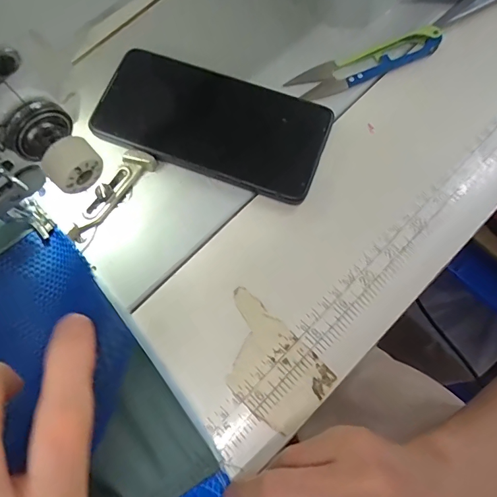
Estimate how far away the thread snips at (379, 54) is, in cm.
29.6
